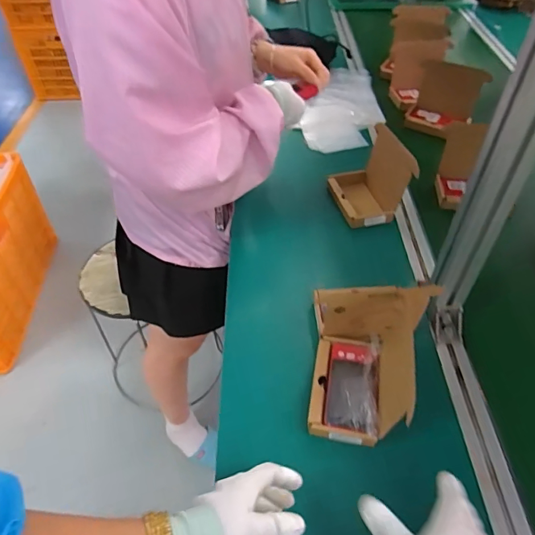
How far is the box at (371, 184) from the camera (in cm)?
83.1
